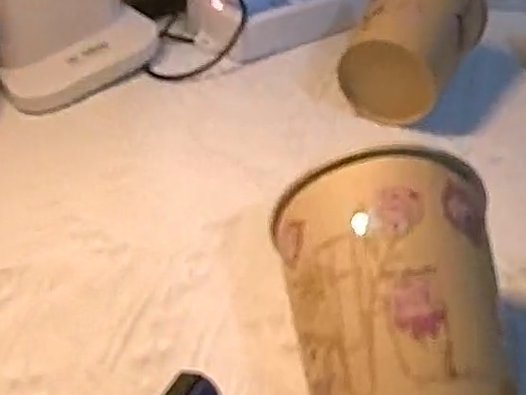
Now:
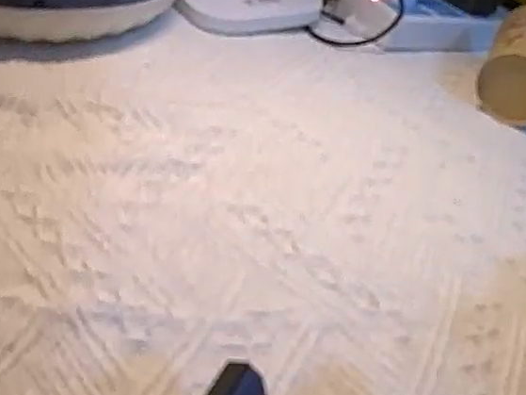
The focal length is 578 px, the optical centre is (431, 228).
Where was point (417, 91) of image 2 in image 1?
[271, 115]
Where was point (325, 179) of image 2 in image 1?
[124, 303]
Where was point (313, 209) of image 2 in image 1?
[103, 358]
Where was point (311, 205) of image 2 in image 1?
[102, 352]
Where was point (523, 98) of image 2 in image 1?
[400, 91]
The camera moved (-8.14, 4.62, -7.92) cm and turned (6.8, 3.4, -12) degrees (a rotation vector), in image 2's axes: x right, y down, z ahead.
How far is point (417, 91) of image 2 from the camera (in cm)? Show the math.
Match in image 1: (271, 115)
Lens distortion: too large to triangulate
Estimated depth ≈ 37.2 cm
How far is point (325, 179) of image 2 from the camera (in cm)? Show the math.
Match in image 1: (124, 303)
Lens distortion: too large to triangulate
Estimated depth ≈ 25.9 cm
